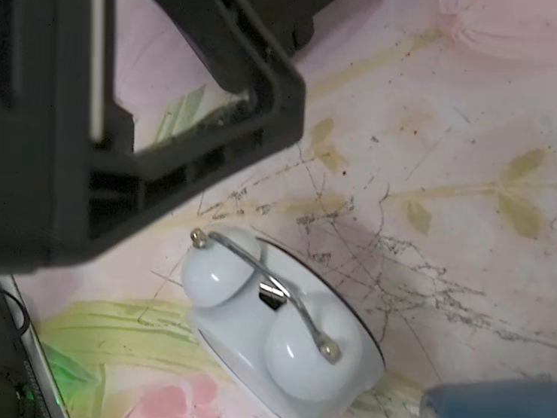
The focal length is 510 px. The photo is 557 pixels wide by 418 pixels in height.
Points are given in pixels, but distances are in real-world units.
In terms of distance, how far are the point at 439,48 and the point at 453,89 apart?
0.03 metres

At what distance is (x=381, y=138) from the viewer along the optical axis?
1.052ft

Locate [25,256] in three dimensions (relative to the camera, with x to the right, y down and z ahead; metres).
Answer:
(-0.034, 0.006, 0.064)

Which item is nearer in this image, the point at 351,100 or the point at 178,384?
the point at 178,384

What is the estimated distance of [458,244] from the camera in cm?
28.3

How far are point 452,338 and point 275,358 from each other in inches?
4.78

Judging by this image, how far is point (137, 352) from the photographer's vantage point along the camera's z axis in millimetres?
292

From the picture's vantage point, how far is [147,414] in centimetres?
27.4

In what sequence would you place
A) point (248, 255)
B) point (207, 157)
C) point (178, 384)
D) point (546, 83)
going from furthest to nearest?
point (546, 83) > point (178, 384) > point (248, 255) > point (207, 157)

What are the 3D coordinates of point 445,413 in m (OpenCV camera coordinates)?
(0.051, 0.060, 0.158)

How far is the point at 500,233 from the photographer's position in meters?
0.28

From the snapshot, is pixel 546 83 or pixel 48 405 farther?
pixel 546 83

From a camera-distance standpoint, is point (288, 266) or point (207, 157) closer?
point (207, 157)

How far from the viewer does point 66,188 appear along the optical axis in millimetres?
66

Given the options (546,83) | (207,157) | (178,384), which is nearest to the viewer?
(207,157)

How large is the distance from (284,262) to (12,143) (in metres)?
0.15

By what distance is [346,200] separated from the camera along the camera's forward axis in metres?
0.31

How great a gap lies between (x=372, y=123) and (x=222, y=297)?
17.3 centimetres

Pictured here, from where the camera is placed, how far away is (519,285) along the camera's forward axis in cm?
26.7

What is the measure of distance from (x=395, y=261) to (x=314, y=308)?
0.12 meters

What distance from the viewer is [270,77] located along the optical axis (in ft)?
0.39

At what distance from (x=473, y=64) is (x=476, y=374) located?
173mm

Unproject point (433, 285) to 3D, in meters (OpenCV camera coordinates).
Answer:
(0.080, 0.039, 0.276)
